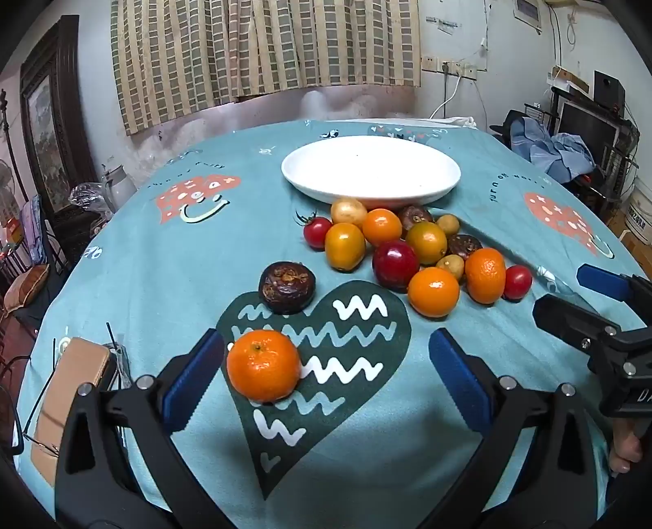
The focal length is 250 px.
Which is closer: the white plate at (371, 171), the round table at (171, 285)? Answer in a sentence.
Between the white plate at (371, 171) and the round table at (171, 285), the one more in the foreground is the round table.
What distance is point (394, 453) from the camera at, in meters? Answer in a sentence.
In this image, the depth of point (394, 453) is roughly 0.105 m.
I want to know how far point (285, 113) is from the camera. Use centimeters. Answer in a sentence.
In this image, the depth of point (285, 113) is roughly 104.4 cm.
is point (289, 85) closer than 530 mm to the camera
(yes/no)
No.
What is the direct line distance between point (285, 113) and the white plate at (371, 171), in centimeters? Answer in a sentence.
The distance from point (285, 113) to the white plate at (371, 171) is 91.7 cm.
